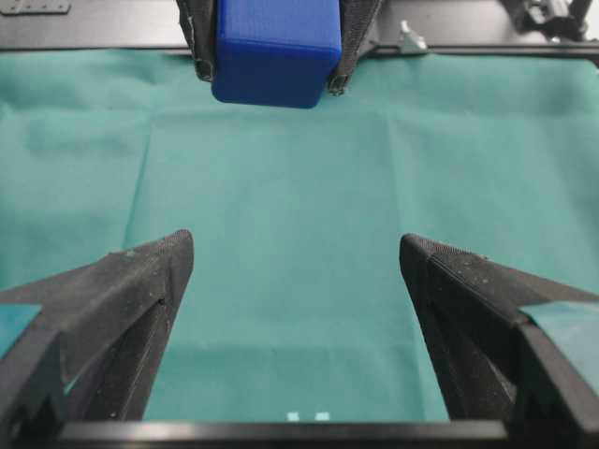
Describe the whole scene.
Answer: A green cloth with visible creases covers most of a flat surface. A blue object is at the top, between two dark, rough-looking pieces, with a metal strip running behind it. Two dark gripper parts reach in from the lower left and lower right, joined by a dark bar along the bottom edge.
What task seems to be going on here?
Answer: It may be handling or smoothing a cloth, but the photo doesn't make the task certain.
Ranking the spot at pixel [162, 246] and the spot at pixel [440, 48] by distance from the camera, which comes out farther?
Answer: The spot at pixel [440, 48].
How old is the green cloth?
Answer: Can't tell from the photo.
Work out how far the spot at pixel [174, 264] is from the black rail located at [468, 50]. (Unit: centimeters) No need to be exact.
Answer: 58cm.
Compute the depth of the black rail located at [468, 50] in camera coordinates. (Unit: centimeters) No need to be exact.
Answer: 65cm.
